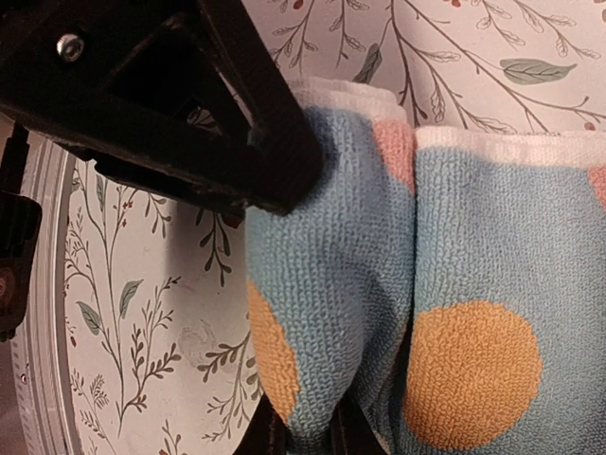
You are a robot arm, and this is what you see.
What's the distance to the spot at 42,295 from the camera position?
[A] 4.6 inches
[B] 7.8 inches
B
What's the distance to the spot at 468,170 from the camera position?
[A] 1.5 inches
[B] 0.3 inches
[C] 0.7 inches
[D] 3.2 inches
D
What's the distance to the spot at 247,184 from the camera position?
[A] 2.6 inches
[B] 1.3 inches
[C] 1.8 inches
A
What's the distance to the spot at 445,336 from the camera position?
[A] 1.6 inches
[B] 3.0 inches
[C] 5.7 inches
B
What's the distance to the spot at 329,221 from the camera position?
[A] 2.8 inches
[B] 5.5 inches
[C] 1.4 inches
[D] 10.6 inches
A
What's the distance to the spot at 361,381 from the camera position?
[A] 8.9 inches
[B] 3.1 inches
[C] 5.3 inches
B
